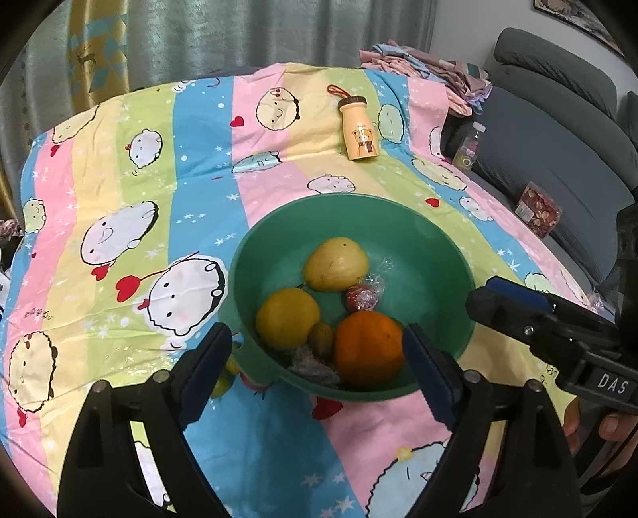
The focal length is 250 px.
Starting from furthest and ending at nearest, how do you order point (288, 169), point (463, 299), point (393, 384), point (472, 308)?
point (288, 169)
point (463, 299)
point (393, 384)
point (472, 308)

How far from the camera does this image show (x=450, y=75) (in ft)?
1.563

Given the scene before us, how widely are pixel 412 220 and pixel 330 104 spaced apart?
14.67 inches

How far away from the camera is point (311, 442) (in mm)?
156

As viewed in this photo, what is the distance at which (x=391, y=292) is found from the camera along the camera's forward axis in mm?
264

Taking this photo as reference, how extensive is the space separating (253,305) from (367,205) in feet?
0.515

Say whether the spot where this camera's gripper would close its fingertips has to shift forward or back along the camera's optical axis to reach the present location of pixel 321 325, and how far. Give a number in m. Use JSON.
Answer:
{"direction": "forward", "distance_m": 0.060}

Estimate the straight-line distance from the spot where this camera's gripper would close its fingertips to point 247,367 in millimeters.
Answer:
56

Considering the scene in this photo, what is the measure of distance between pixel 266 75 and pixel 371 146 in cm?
26.5

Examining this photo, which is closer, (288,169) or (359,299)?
(359,299)

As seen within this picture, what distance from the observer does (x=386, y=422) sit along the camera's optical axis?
16.7 cm

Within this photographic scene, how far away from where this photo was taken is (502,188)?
55.6cm

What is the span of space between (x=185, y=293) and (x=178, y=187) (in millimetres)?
258

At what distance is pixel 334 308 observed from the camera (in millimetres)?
246

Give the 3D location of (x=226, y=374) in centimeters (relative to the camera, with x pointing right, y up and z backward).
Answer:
(-8.0, -9.8, -18.2)

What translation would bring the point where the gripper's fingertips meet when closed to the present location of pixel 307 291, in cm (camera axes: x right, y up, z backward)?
(-1.3, 0.2, -12.7)

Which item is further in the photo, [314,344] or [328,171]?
[328,171]

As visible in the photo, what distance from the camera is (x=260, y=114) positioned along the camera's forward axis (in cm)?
40.6

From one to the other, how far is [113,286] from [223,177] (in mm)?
279

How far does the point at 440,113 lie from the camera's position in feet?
1.749

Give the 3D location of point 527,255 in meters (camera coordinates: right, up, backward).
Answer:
(0.407, 0.009, -0.350)

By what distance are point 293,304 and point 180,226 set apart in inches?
9.43

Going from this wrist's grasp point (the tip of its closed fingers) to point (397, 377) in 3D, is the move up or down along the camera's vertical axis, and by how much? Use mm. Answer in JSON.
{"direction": "down", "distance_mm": 57}

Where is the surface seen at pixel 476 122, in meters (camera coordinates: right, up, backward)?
(0.450, 0.397, -0.515)

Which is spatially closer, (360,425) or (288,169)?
(360,425)

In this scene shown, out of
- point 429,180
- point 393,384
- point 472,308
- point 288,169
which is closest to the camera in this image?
point 472,308

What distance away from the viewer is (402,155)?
55.9 cm
